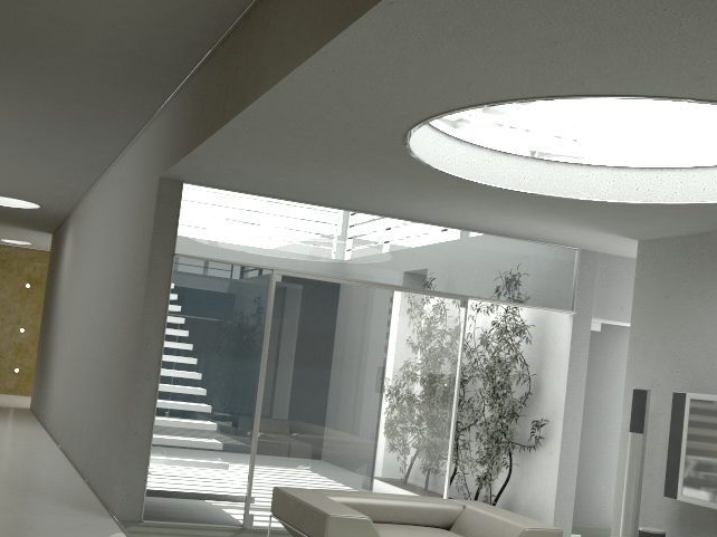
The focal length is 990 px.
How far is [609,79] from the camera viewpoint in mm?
4331

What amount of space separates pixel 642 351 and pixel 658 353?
19cm

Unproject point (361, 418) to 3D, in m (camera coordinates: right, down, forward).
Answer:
(0.02, 1.25, 8.27)

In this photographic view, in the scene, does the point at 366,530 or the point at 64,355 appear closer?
the point at 366,530

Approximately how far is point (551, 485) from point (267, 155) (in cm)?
438

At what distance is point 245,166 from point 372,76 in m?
2.57

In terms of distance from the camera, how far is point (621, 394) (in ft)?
31.2

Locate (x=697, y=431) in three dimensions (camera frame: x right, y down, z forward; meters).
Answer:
(2.39, 1.16, 7.12)

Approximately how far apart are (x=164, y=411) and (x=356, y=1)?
4.60 meters

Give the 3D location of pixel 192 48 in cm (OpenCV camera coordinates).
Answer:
(-107, -142, 640)

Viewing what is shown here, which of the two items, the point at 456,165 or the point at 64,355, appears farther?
the point at 64,355

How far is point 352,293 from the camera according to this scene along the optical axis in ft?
27.2

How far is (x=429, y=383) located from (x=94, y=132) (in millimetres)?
3879

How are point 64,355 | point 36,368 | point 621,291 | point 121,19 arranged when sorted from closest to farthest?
point 121,19 < point 621,291 < point 64,355 < point 36,368

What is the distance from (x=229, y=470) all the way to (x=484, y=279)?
9.18ft

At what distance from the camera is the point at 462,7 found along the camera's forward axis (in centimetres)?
367

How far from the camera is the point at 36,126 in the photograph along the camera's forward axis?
30.2 feet

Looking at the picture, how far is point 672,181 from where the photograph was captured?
676cm

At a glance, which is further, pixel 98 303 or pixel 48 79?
pixel 98 303

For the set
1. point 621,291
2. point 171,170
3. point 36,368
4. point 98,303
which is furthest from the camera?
point 36,368

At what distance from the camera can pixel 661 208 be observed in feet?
22.9

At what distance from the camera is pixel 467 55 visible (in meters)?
4.19

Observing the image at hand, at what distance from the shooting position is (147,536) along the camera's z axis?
23.0ft
